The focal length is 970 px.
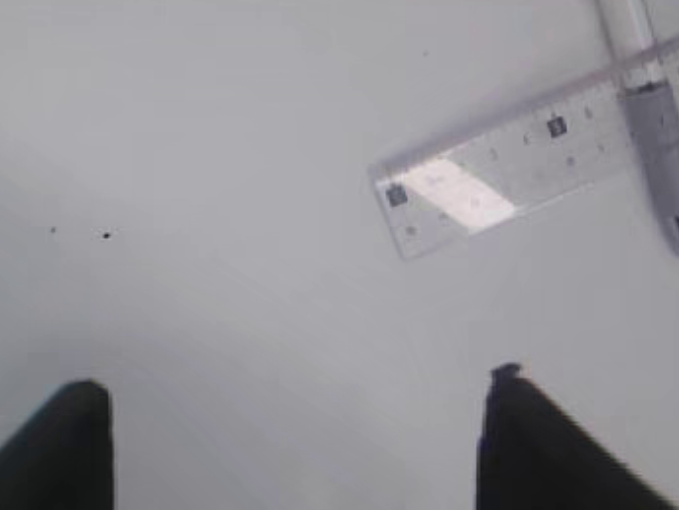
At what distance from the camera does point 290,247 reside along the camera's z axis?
0.24 m

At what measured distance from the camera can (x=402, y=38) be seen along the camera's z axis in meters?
0.25

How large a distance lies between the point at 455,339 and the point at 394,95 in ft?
0.22

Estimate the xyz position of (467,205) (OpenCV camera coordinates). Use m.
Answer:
(0.033, -0.013, 0.256)

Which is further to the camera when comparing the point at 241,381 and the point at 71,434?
the point at 241,381

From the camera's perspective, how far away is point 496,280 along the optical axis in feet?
0.85

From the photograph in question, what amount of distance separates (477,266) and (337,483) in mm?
66

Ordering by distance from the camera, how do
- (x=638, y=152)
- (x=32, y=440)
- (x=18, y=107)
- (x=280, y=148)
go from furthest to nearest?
(x=638, y=152) > (x=280, y=148) > (x=18, y=107) > (x=32, y=440)

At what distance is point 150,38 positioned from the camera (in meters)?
0.23

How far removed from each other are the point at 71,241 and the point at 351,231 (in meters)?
0.07

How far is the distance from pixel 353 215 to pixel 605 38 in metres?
0.09

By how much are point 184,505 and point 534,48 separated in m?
0.15

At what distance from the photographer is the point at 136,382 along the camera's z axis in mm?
231

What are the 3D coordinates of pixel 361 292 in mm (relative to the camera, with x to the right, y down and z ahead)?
(5, 9, 248)

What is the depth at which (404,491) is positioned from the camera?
0.26 metres

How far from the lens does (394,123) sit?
9.73 inches

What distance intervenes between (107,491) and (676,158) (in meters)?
0.20

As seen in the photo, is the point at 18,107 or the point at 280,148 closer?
the point at 18,107

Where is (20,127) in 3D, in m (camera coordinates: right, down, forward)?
(-0.073, -0.029, 0.217)

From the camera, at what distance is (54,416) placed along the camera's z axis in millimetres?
106

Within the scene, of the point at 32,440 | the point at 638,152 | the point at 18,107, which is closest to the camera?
the point at 32,440

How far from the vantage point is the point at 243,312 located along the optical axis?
0.24 meters
